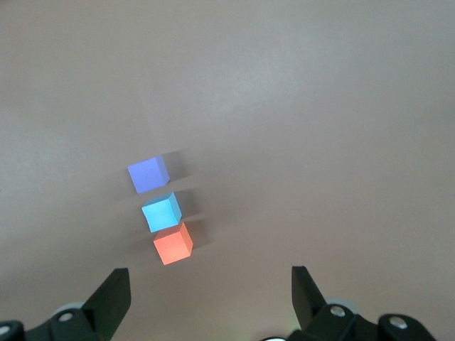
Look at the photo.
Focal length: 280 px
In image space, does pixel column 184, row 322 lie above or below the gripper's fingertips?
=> In the photo, pixel column 184, row 322 is below the gripper's fingertips.
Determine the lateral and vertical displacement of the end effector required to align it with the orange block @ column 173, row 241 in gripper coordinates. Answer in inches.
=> Go 4.1 in left and 5.5 in down.
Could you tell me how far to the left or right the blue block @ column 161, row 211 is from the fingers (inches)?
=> 4.9 in left or so.
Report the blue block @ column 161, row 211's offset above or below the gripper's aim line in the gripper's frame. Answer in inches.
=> Shift 2.7 in down.
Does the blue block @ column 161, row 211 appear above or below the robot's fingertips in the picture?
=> In the picture, the blue block @ column 161, row 211 is above the robot's fingertips.
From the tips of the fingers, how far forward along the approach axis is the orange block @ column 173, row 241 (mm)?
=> 410 mm forward.
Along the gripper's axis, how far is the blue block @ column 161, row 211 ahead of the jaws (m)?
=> Something like 0.400 m.
